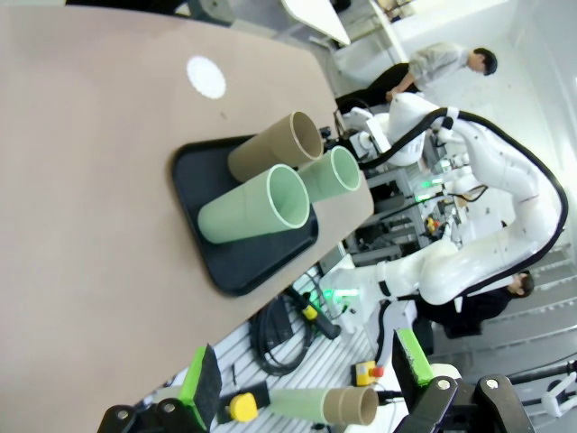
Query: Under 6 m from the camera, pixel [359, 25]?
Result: Yes.
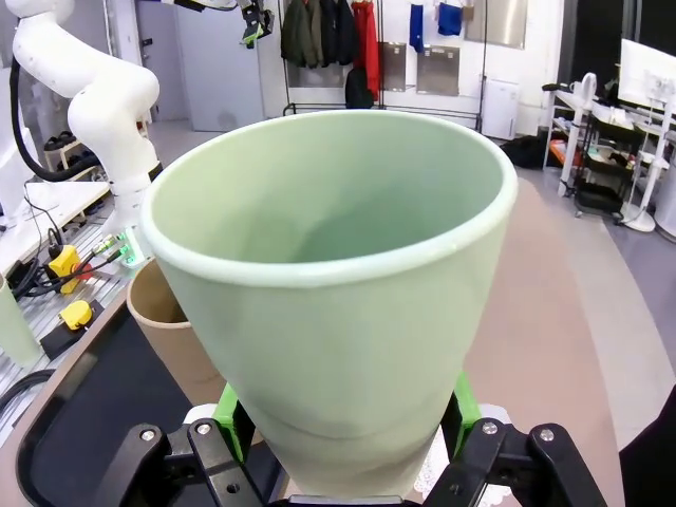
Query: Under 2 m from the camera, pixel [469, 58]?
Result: No.
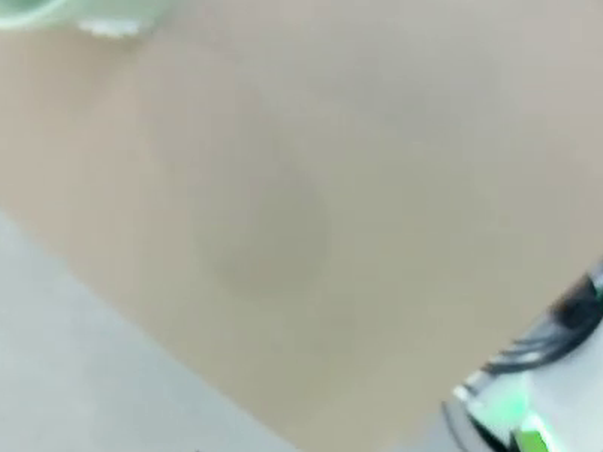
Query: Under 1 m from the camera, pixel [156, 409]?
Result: No.
